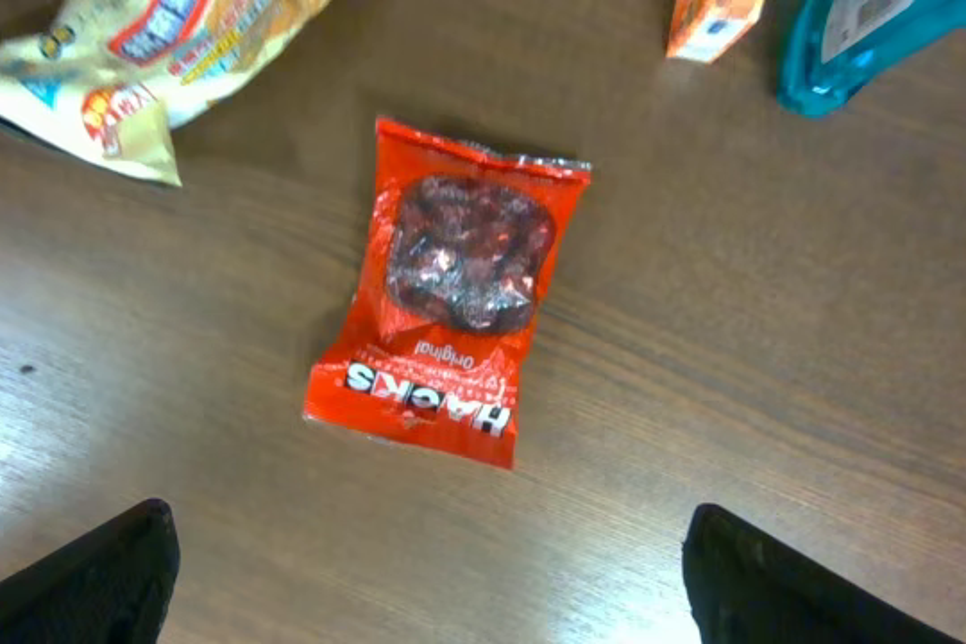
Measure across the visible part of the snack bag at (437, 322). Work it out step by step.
Physical size ≈ 15.7 cm
Endpoints: (406, 442), (484, 149)
Apparent size = sqrt((484 - 406)^2 + (442 - 149)^2) = 303 px
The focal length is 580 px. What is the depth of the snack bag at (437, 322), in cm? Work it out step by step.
Depth = focal length * physical size / apparent size = 580 * 15.7 / 303 = 30.1 cm
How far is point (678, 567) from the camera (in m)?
0.320
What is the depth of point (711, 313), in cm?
31.3
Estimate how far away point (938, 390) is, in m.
0.307
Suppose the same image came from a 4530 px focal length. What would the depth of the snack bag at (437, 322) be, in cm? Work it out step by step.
Depth = focal length * physical size / apparent size = 4530 * 15.7 / 303 = 234.7 cm
